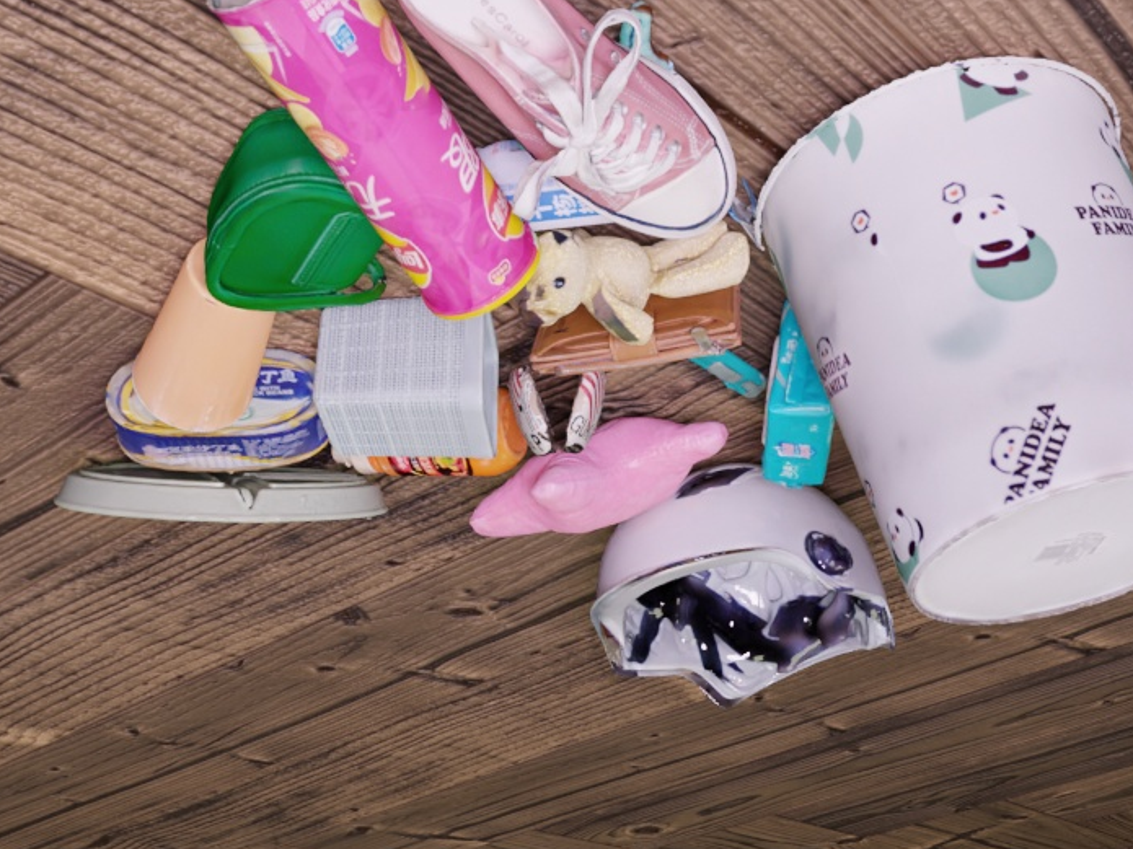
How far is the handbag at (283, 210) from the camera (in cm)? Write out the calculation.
Edges: (281, 108), (281, 312)
True span ≈ 11.7 cm
Span in the image = 312 - 108 = 204 px
Focal length ≈ 1500 px
Distance = focal length * true span / span in the image = 1500 * 11.7 / 204 = 86.0 cm
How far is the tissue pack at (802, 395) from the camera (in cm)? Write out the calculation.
Edges: (790, 302), (775, 481)
True span ≈ 12.6 cm
Span in the image = sqrt((790 - 775)^2 + (481 - 302)^2) = 180 px
Distance = focal length * true span / span in the image = 1500 * 12.6 / 180 = 105.0 cm
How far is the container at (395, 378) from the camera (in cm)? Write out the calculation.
Edges: (314, 378), (499, 378)
True span ≈ 12.3 cm
Span in the image = 499 - 314 = 185 px
Distance = focal length * true span / span in the image = 1500 * 12.3 / 185 = 99.7 cm
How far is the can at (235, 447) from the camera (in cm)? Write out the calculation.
Edges: (112, 424), (316, 406)
True span ≈ 13.9 cm
Span in the image = sqrt((316 - 112)^2 + (424 - 406)^2) = 205 px
Distance = focal length * true span / span in the image = 1500 * 13.9 / 205 = 101.7 cm
